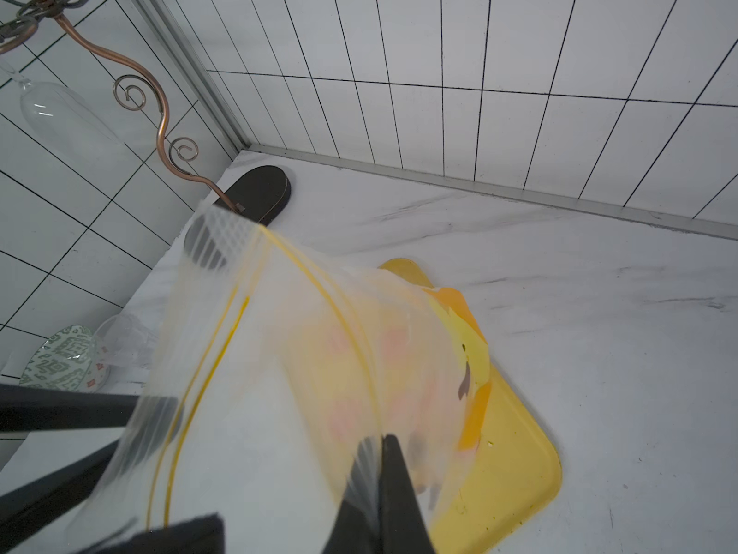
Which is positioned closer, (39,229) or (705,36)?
(705,36)

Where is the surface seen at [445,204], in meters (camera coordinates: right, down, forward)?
(0.123, -0.107, 0.489)

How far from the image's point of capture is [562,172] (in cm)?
42.2

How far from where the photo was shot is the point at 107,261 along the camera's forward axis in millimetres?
554

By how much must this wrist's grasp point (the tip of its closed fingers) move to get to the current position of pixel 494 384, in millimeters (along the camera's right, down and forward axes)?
(140, 64, 256)

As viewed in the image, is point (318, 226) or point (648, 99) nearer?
point (648, 99)

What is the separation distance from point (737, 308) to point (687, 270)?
0.181ft

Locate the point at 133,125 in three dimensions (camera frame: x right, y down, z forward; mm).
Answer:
(-398, -240, 540)

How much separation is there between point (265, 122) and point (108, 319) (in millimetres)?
425

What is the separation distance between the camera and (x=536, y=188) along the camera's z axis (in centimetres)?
46.1

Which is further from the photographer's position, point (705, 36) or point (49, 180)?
point (49, 180)

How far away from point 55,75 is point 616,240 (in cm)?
79.5

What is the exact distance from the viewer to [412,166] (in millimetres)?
540

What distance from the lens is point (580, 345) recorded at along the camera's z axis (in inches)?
13.72

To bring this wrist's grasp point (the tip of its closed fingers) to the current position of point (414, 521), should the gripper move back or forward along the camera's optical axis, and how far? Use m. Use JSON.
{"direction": "back", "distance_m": 0.028}

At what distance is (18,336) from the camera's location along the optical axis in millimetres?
480

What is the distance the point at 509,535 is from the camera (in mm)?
290

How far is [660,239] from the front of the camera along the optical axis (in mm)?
381

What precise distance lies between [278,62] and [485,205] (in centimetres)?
38.9

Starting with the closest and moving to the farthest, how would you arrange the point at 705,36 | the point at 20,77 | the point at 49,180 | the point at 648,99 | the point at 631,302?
the point at 705,36 → the point at 648,99 → the point at 631,302 → the point at 20,77 → the point at 49,180

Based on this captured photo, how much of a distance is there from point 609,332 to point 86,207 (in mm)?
765

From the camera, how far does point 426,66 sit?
0.397m

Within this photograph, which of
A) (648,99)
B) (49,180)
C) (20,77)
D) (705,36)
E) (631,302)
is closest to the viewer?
(705,36)

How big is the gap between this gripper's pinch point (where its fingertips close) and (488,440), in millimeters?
285

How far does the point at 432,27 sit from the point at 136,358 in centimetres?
58.7

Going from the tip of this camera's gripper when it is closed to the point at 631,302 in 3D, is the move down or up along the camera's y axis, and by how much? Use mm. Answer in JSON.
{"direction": "up", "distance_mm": 23}

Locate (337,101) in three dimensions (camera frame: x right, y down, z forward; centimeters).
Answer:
(-4.9, -26.5, 50.5)
